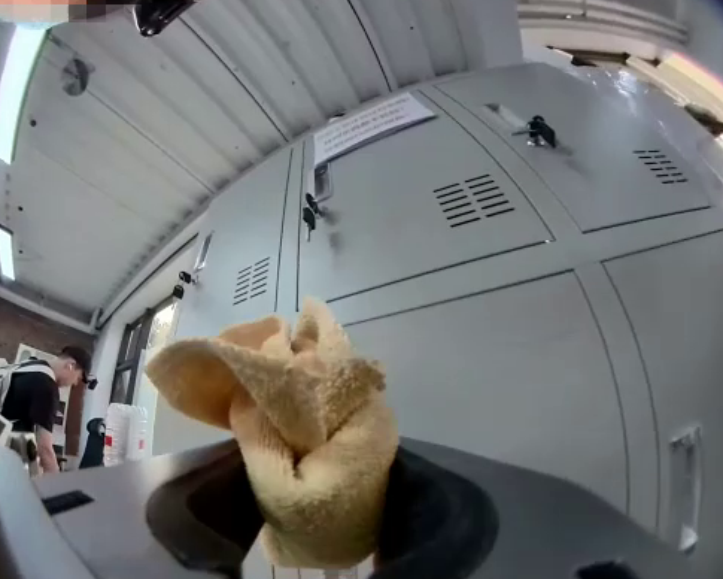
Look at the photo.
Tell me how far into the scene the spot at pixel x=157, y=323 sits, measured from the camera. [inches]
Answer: About 77 in.
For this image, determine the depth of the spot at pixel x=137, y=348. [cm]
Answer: I'd say 191 cm.
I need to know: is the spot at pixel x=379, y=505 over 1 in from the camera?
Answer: Yes
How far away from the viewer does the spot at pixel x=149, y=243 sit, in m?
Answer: It's about 1.69 m away.
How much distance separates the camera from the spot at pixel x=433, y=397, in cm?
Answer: Maybe 15 cm.
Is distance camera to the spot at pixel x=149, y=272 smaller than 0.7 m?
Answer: No
